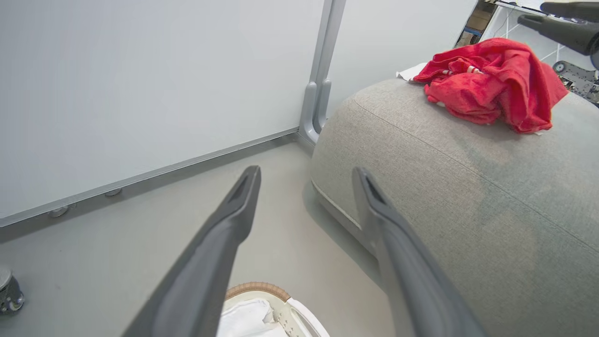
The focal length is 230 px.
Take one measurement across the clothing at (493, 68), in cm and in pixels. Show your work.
Real size ≈ 14.6 cm
Edges: (478, 124), (502, 38)
Size in the image = √((502 - 478)² + (124 - 38)²) = 89 px
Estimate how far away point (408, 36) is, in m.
0.914
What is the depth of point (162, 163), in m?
0.545
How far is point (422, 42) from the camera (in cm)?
100.4
